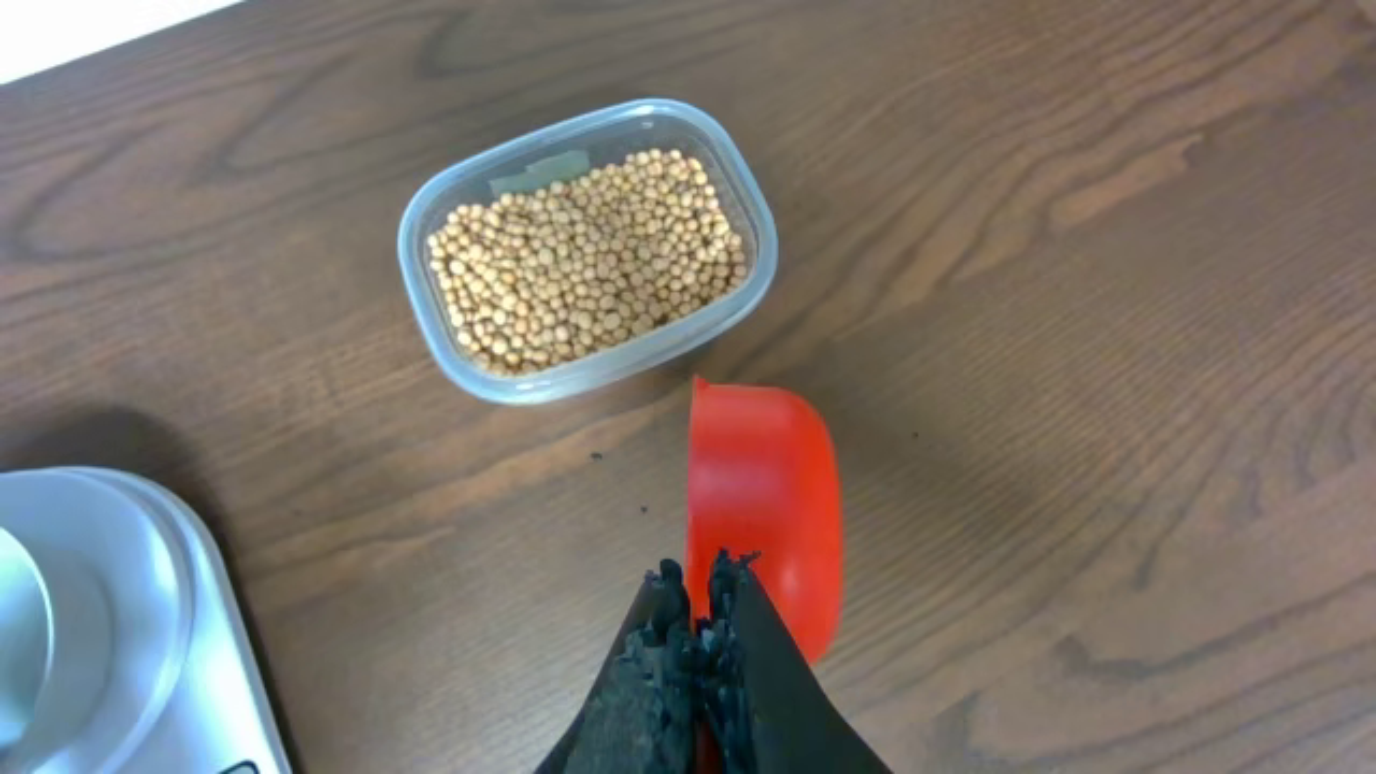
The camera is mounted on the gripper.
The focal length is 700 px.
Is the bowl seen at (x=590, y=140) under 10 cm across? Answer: No
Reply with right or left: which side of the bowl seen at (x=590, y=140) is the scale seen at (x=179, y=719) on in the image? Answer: Left
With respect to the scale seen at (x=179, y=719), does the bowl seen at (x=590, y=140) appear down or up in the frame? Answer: Up
